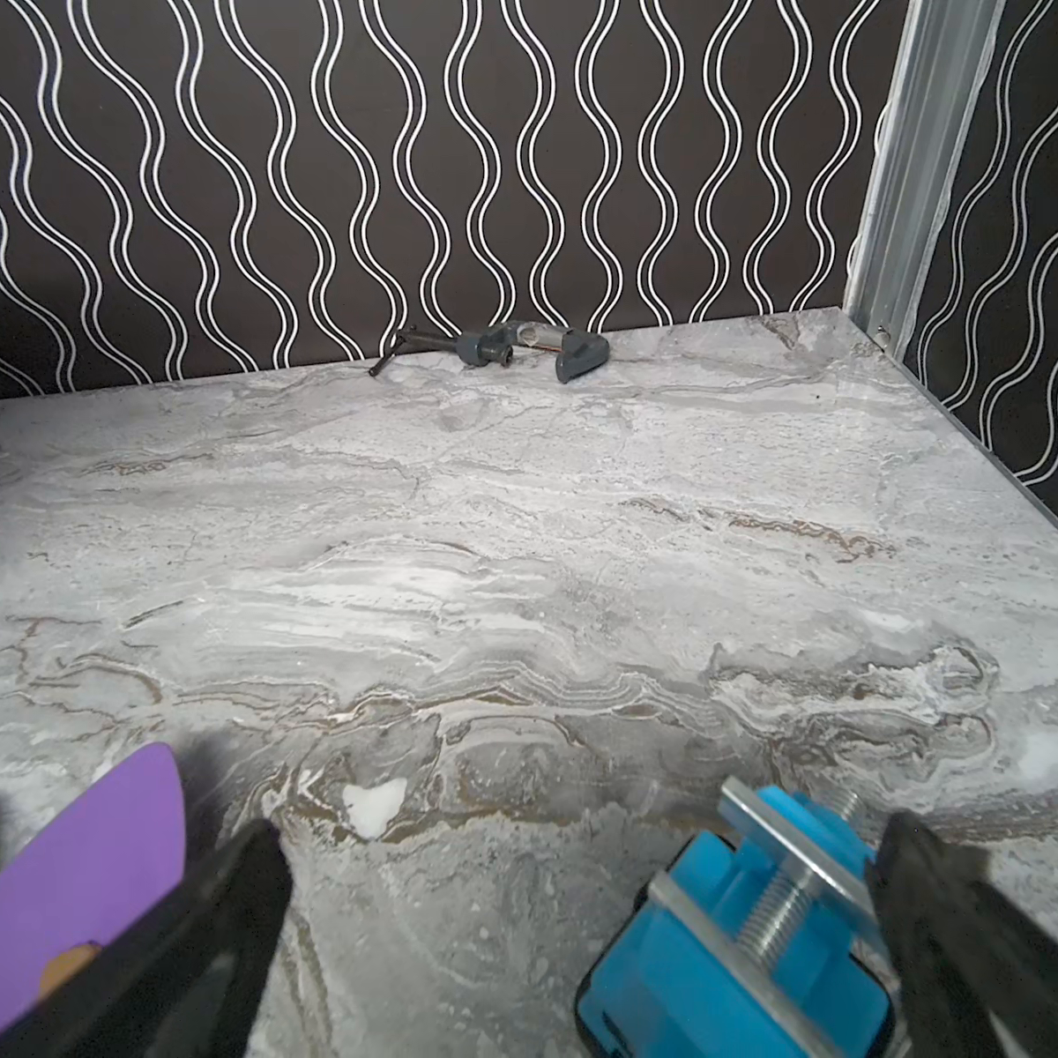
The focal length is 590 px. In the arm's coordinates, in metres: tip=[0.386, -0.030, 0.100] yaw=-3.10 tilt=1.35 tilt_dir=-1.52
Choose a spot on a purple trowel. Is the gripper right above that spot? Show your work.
Purple trowel: at (100, 865)
Spot straight below the gripper: (602, 1008)
Gap right in the picture: about -0.144 m
Gap up in the picture: about 0.030 m
Picture right, in the arm's axes = (cos(yaw), sin(yaw)) = (cos(-3.10), sin(-3.10)) = (-0.999, -0.042)
Picture up, in the arm's axes = (-sin(yaw), cos(yaw)) = (0.042, -0.999)
Move = gap right * picture right + gap up * picture up = -0.144 * (-0.999, -0.042) + 0.030 * (0.042, -0.999) = (0.145, -0.024) m
Goal = tip + move = (0.386, -0.030) + (0.145, -0.024) = (0.531, -0.054) m
Length of the move = sqrt(0.145^2 + (-0.024)^2) = 0.147 m
Lined up (within 0.02 m)? 0.147 >= 0.02, so no
